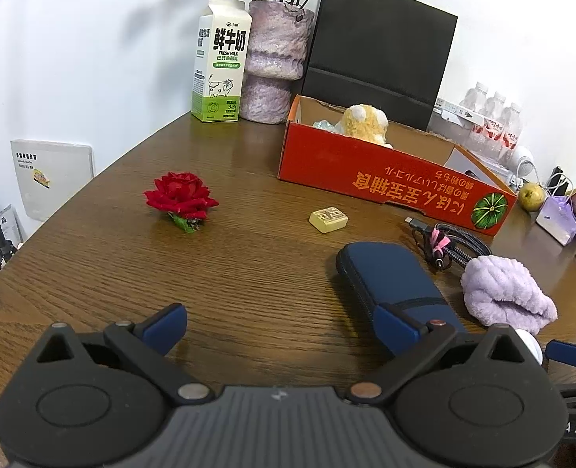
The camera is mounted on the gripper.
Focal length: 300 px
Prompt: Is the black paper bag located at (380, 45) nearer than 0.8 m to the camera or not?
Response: yes

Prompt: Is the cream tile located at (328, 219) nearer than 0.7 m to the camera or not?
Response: yes

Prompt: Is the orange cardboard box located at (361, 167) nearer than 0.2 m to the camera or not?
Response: no

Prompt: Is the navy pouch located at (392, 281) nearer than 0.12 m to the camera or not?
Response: no

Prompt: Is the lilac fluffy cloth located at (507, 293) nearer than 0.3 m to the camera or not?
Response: yes

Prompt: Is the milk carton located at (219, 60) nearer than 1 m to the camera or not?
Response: yes

